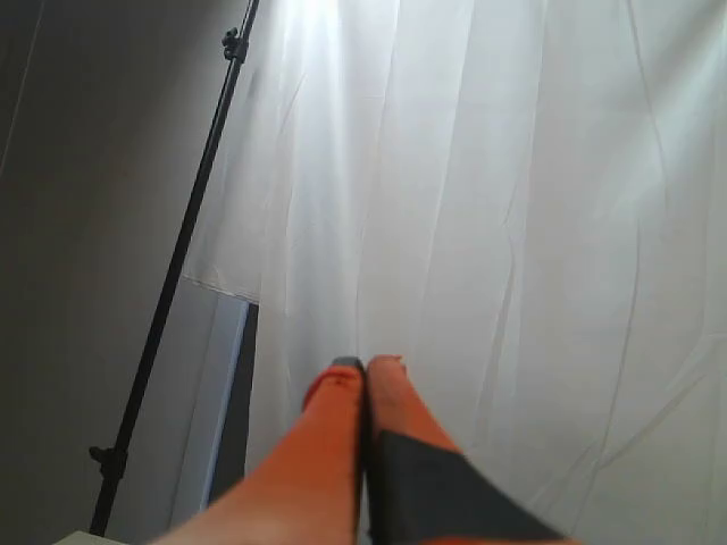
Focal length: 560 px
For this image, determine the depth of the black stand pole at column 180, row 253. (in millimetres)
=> Around 856 mm.
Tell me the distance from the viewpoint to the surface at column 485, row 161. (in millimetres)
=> Around 818 mm.
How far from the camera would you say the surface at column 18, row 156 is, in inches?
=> Around 44 in.
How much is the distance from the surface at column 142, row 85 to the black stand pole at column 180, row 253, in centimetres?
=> Around 40 cm.
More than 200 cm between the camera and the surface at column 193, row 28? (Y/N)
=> N.
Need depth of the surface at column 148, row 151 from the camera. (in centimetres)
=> Around 105 cm.
